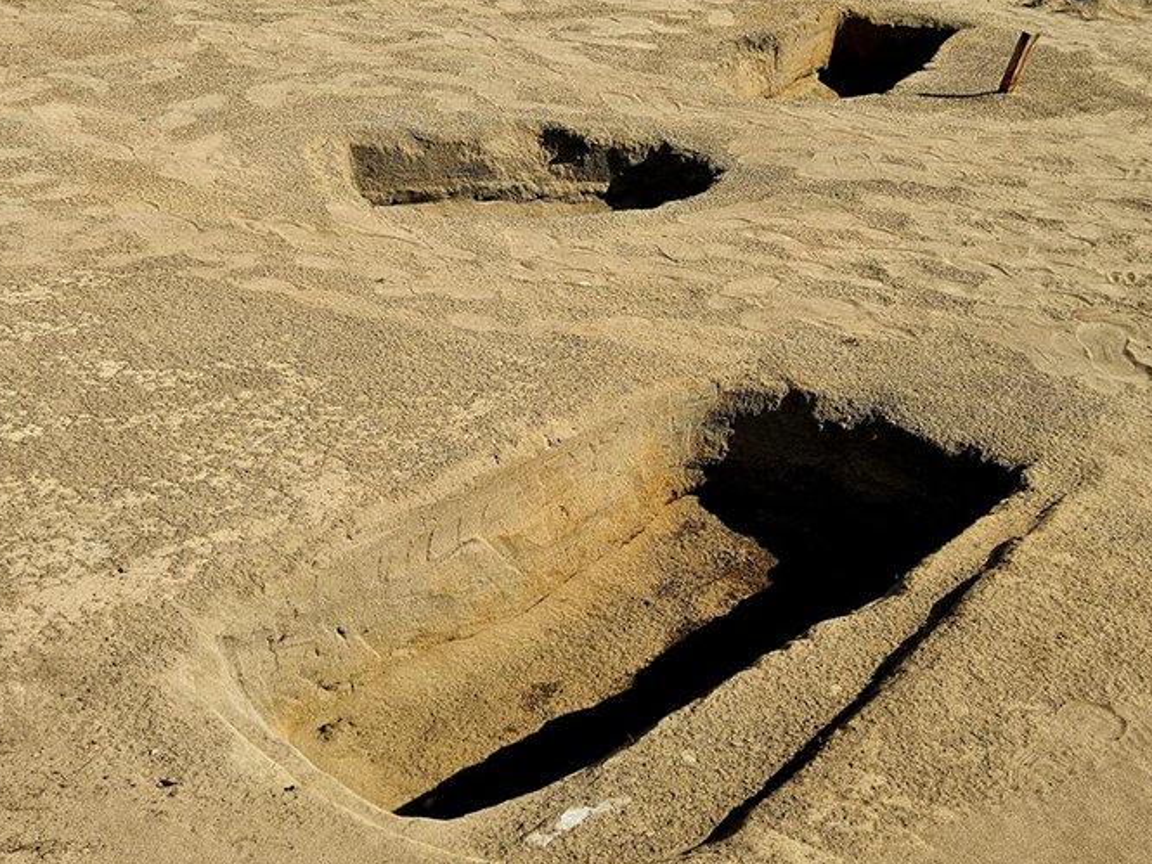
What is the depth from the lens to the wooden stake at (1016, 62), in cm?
621.1
